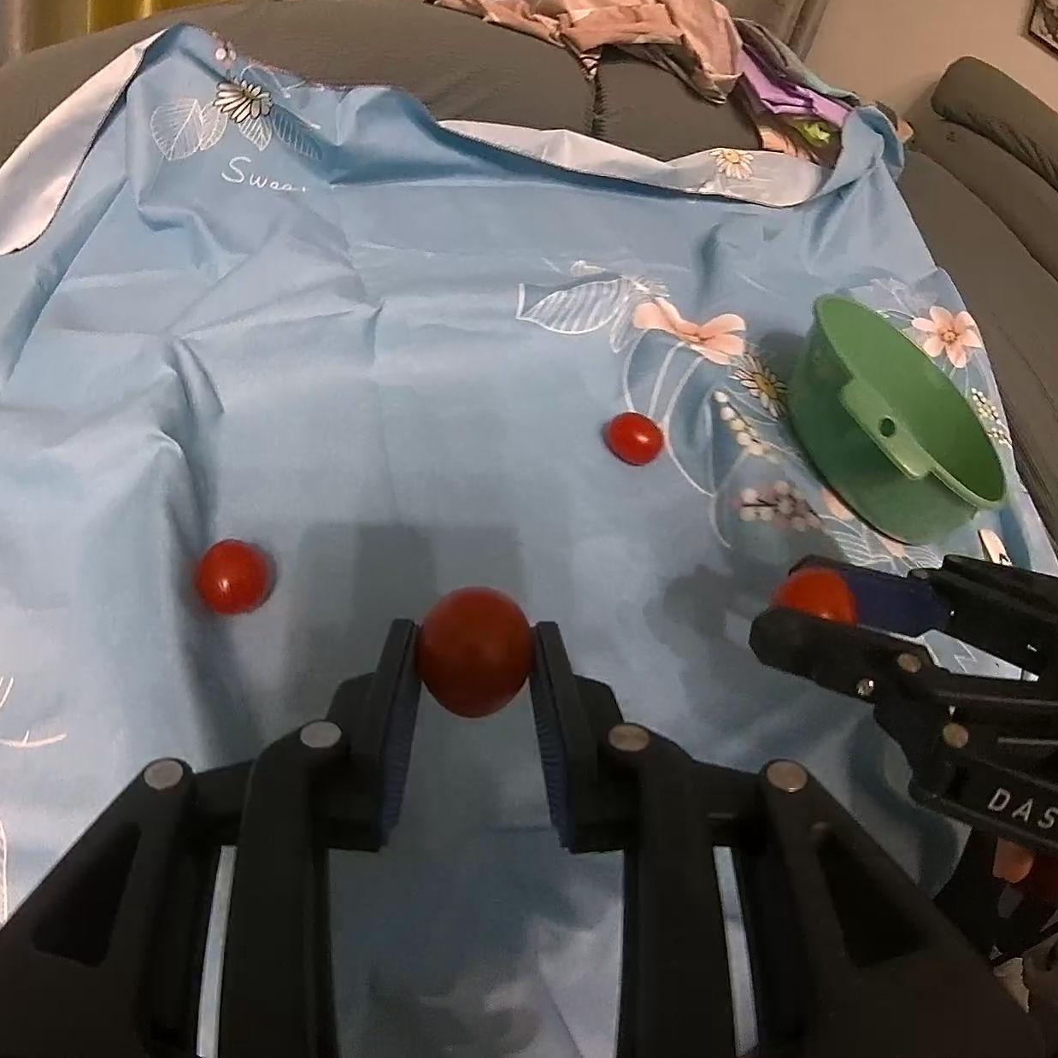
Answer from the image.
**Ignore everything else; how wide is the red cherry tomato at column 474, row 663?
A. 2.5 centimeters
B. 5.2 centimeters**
A. 2.5 centimeters

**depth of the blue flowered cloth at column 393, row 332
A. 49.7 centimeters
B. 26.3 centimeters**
B. 26.3 centimeters

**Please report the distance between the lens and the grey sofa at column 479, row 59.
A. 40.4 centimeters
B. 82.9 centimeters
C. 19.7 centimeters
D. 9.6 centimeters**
A. 40.4 centimeters

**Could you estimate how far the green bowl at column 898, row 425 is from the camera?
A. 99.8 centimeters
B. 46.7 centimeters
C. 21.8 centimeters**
C. 21.8 centimeters

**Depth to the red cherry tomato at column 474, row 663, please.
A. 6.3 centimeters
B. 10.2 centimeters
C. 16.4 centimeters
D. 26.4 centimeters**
B. 10.2 centimeters

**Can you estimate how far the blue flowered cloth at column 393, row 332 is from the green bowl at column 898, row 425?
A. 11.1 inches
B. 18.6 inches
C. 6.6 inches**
A. 11.1 inches

